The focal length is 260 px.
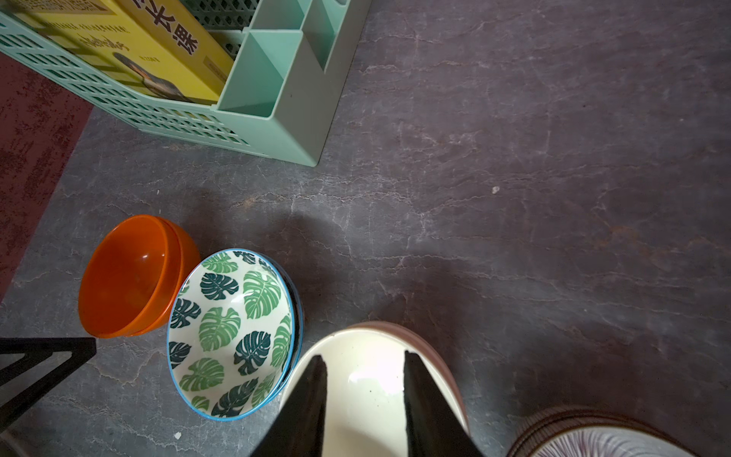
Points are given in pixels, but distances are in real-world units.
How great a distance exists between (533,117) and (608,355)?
19.4 cm

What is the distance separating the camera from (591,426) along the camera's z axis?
0.430 ft

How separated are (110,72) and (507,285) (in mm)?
456

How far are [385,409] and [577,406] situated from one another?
0.143 metres

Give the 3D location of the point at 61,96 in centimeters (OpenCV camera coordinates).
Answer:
(-54.1, -21.4, 46.2)

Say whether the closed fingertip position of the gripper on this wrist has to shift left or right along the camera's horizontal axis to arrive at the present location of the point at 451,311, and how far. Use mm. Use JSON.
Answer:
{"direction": "right", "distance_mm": 80}

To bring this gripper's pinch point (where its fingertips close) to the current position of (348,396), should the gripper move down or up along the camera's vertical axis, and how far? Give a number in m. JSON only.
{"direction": "down", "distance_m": 0.067}

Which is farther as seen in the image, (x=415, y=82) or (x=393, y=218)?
(x=415, y=82)

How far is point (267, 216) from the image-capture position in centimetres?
30.0

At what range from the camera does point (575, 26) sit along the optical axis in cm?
25.0

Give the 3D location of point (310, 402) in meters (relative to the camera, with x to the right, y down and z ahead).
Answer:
(-0.014, 0.047, 0.072)

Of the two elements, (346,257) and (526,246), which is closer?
(526,246)

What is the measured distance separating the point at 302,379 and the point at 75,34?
344mm

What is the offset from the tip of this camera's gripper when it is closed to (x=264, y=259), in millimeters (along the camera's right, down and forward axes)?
(-78, -24, 113)

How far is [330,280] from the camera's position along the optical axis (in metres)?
0.263

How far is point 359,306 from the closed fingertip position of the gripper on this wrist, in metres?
0.156

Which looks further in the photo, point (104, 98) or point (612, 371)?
point (104, 98)

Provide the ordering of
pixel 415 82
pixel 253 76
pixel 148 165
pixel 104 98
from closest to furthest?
pixel 253 76, pixel 415 82, pixel 104 98, pixel 148 165

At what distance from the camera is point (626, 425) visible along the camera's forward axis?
0.128m

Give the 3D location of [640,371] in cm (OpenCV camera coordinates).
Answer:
(20.2, 10.0, 18.4)

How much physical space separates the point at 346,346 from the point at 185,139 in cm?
36.1

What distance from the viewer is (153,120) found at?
1.101ft

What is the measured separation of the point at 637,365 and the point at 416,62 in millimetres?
318

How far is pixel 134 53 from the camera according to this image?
22.5 cm

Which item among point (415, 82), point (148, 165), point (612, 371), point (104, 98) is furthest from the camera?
point (148, 165)

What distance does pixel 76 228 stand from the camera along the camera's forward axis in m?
0.391

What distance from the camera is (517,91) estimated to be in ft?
0.828
